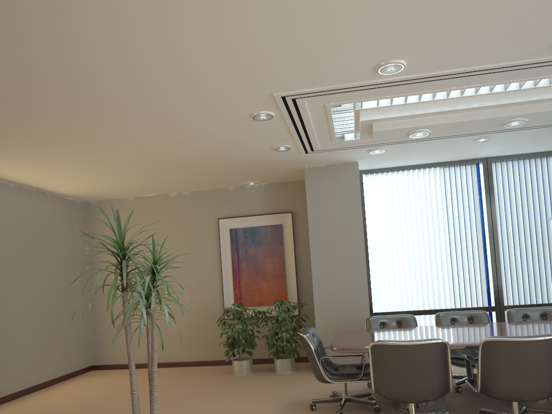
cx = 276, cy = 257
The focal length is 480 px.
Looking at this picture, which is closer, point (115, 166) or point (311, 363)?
point (311, 363)

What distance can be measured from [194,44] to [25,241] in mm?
5142

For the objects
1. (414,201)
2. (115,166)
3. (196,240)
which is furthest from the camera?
(196,240)

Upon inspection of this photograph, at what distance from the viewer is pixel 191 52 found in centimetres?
330

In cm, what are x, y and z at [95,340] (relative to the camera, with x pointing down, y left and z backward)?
(149, 324, -854)

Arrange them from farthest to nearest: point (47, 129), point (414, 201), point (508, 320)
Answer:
point (414, 201), point (508, 320), point (47, 129)

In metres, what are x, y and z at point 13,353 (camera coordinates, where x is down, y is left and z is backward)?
(1.35, 3.67, -6.65)

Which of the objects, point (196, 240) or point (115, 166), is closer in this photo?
point (115, 166)

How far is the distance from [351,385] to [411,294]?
82.2 inches

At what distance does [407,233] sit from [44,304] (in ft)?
19.0

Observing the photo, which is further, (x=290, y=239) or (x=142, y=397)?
(x=290, y=239)

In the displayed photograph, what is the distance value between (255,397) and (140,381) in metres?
2.34

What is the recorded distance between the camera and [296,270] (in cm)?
797

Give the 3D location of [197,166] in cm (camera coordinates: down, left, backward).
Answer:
(-126, 109, -658)

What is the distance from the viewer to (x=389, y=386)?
13.1 ft

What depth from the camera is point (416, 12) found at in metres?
2.99

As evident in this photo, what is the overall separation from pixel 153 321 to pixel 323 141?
3328 millimetres

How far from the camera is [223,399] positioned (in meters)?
5.78

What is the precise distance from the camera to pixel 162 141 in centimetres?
531

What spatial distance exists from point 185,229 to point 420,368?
5.42m

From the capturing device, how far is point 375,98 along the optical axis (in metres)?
4.41

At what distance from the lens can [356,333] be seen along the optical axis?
5.35m

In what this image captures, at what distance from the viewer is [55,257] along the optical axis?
25.4 ft
